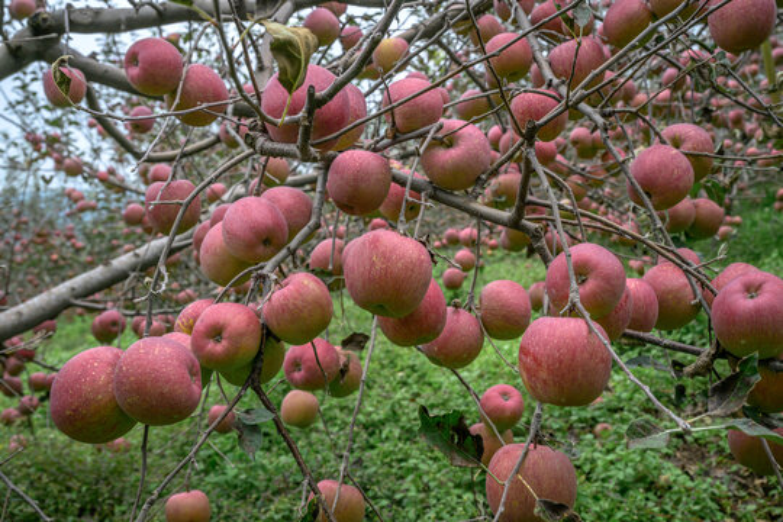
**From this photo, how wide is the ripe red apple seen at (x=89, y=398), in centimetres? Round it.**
Somewhere near 8 centimetres.

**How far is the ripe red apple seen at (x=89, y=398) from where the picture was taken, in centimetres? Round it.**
That's 59 centimetres.

